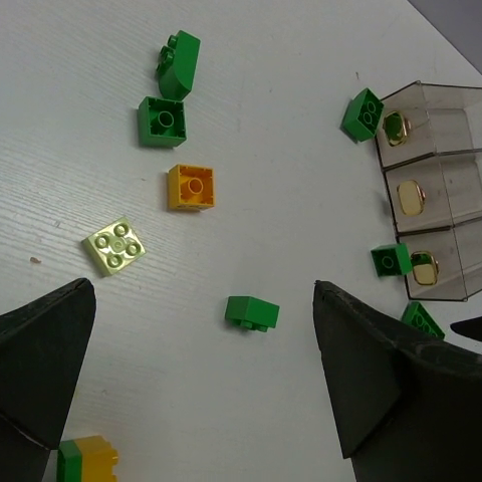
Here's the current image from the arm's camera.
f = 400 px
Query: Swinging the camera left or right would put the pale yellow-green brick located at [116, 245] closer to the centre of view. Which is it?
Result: left
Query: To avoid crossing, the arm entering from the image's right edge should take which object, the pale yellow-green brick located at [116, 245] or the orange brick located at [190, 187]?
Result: the orange brick
